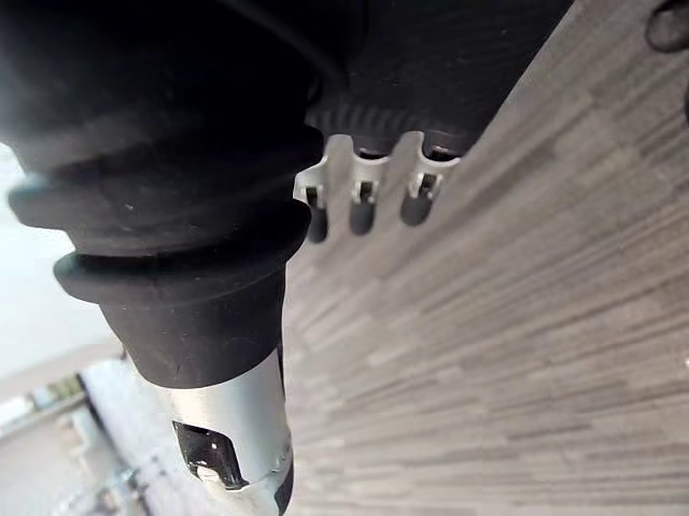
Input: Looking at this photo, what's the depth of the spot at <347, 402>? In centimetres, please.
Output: 110.8 centimetres.
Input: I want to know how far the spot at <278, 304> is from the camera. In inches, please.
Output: 3.0 inches.
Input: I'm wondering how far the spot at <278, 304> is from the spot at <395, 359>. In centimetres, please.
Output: 86.3 centimetres.
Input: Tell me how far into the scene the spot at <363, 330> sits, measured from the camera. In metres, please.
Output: 0.929 metres.
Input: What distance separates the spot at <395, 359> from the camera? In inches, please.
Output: 35.0 inches.
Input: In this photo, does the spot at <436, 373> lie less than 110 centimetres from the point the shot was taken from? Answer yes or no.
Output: Yes.
